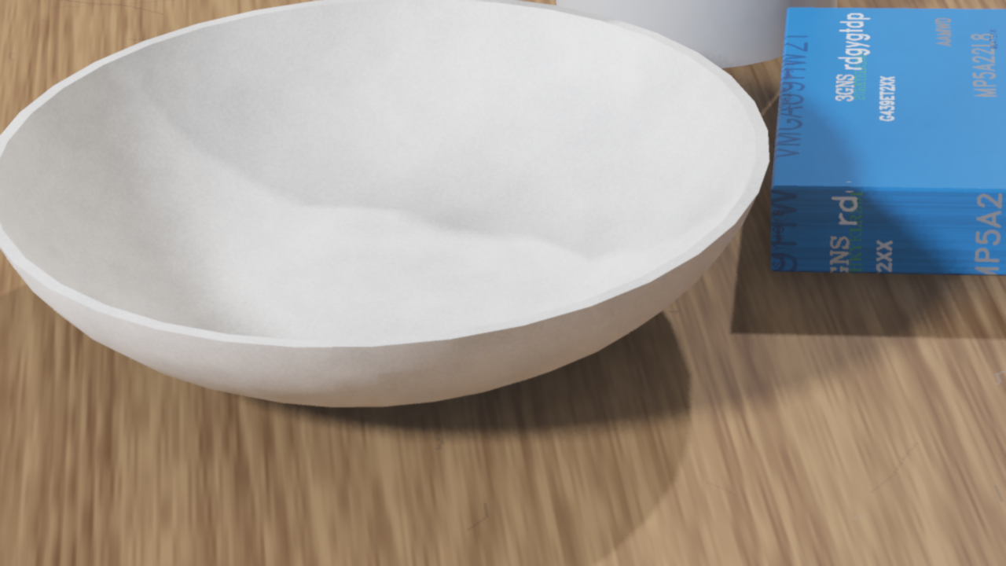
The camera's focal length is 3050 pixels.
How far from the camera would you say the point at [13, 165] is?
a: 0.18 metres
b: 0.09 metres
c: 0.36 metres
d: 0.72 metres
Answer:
d
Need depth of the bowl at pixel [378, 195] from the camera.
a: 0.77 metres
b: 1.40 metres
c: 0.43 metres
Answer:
a
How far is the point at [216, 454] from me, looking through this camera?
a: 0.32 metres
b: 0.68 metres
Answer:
b
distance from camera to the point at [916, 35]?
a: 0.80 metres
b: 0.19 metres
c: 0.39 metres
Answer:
a
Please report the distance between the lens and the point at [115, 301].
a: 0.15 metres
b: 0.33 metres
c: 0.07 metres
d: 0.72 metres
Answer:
d
